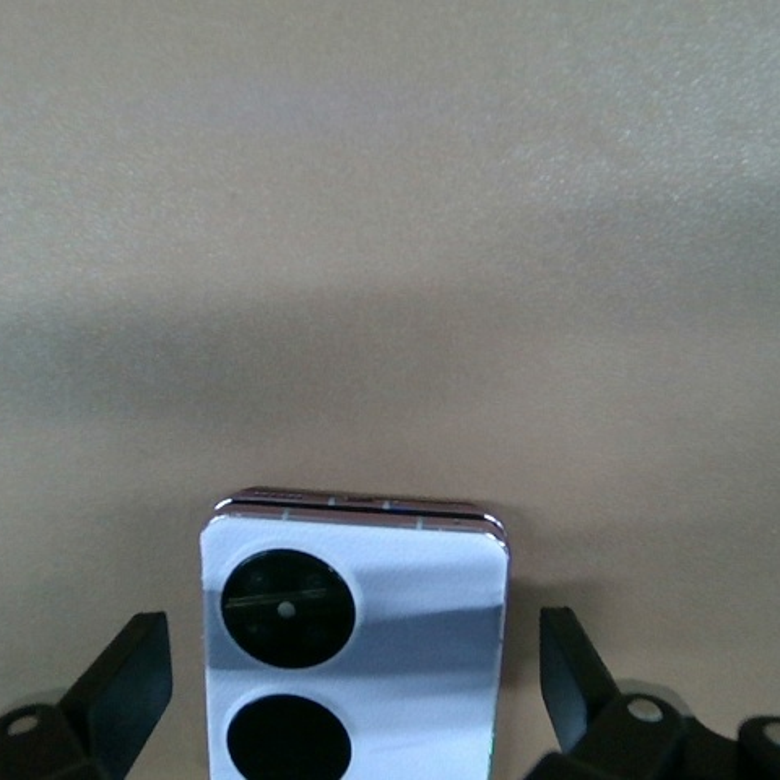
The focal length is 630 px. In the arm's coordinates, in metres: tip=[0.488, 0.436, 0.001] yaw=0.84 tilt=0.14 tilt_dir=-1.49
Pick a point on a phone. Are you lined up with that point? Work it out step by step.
Phone: at (355, 608)
Going straight down, the gripper lands at: (355, 621)
Error right in the picture ≈ 0.003 m
Error up in the picture ≈ 0.013 m
Picture right, in the arm's axes = (cos(yaw), sin(yaw)) = (cos(0.84), sin(0.84)) = (0.667, 0.745)
Picture up, in the arm's axes = (-sin(yaw), cos(yaw)) = (-0.745, 0.667)
Move = error right · picture right + error up · picture up = 0.003 · (0.667, 0.745) + 0.013 · (-0.745, 0.667) = (-0.008, 0.011) m
Goal = tip + move = (0.488, 0.436) + (-0.008, 0.011) = (0.480, 0.447) m
Distance to move = √((-0.008)² + 0.011²) = 0.014 m
Lined up (within 0.02 m)? 0.014 < 0.02, so yes
